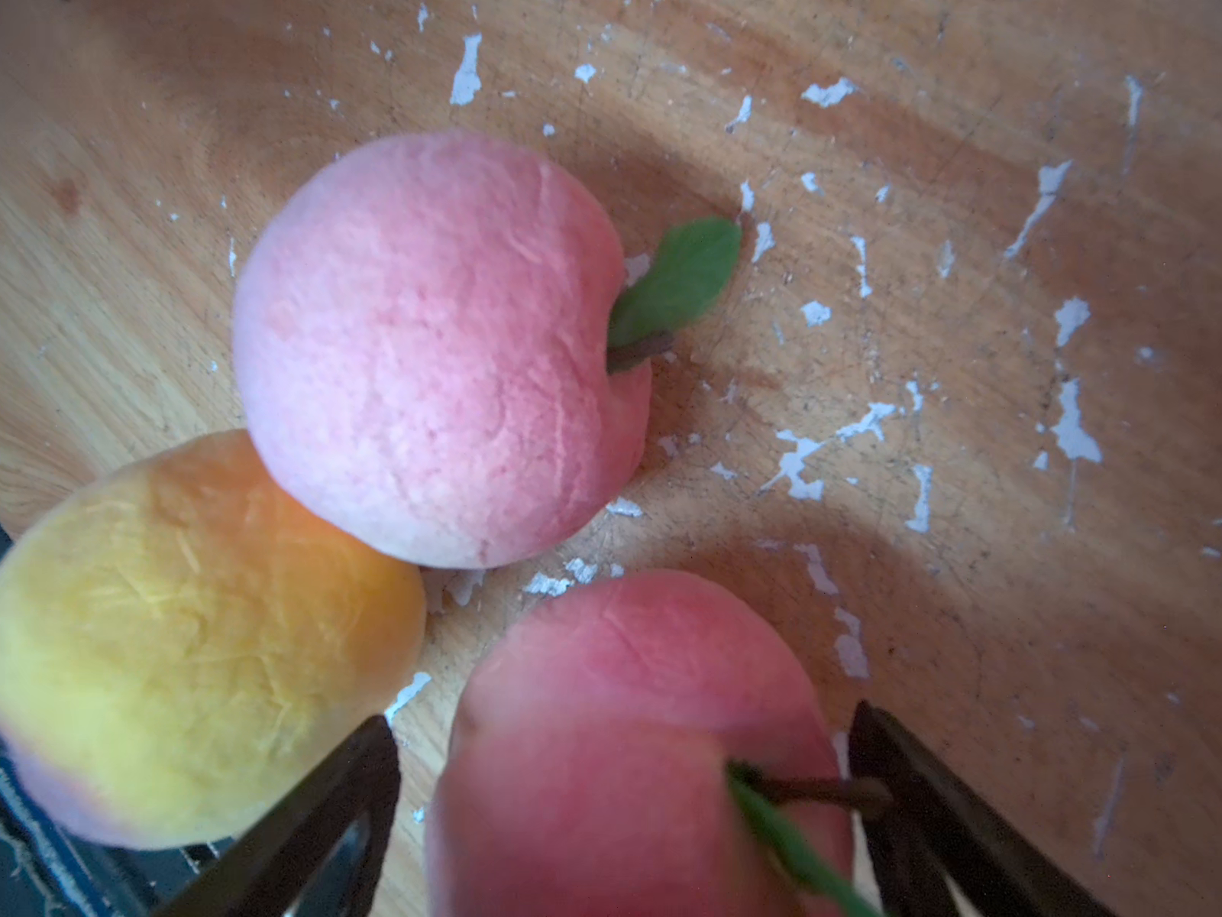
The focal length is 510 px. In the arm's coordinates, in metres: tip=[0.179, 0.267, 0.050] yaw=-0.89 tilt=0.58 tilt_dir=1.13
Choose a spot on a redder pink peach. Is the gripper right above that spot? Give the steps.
Redder pink peach: at (638, 739)
Where the gripper would land: (628, 740)
Offset right in the picture ≈ 0.008 m
Offset up in the picture ≈ 0.013 m
Picture right, in the arm's axes = (cos(yaw), sin(yaw)) = (cos(-0.89), sin(-0.89)) = (0.629, -0.777)
Picture up, in the arm's axes = (-sin(yaw), cos(yaw)) = (0.777, 0.629)
Move = offset right × picture right + offset up × picture up = 0.008 × (0.629, -0.777) + 0.013 × (0.777, 0.629) = (0.015, 0.002) m
New position = tip + move = (0.179, 0.267) + (0.015, 0.002) = (0.194, 0.269) m
Length of the move = √(0.015² + 0.002²) = 0.015 m
Lined up (within 0.02 m)? 0.015 < 0.02, so yes
